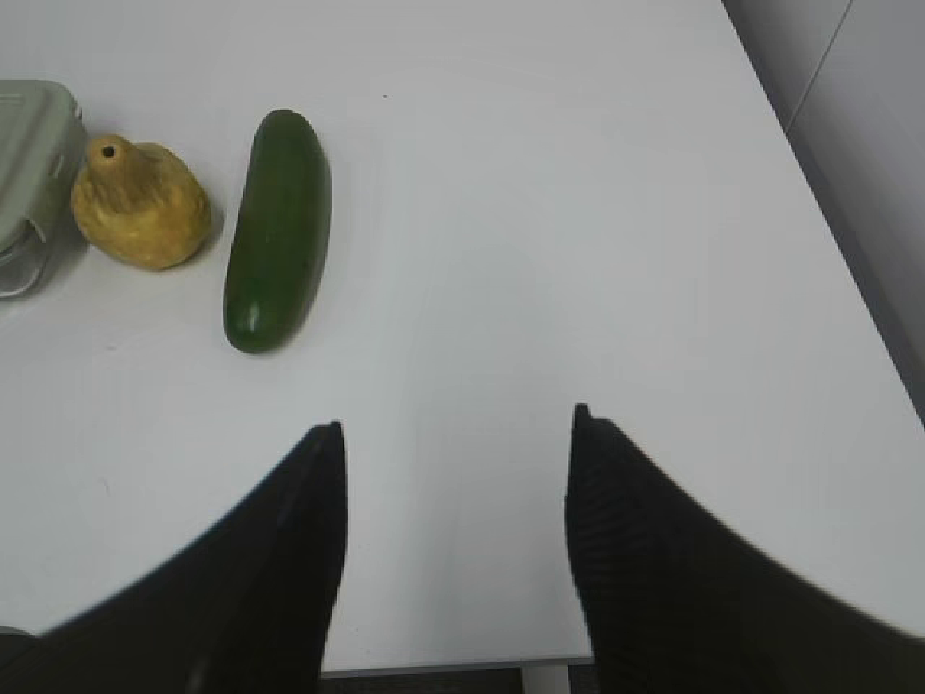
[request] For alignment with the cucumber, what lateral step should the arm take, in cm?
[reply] Left: 10 centimetres
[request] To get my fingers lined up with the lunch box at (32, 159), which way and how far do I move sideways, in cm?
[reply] Left: 23 centimetres
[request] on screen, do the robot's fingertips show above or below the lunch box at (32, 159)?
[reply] Below
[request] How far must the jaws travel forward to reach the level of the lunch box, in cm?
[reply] 30 centimetres
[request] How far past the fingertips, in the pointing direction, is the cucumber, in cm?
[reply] 29 centimetres
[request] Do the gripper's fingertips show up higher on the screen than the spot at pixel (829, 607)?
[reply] Yes
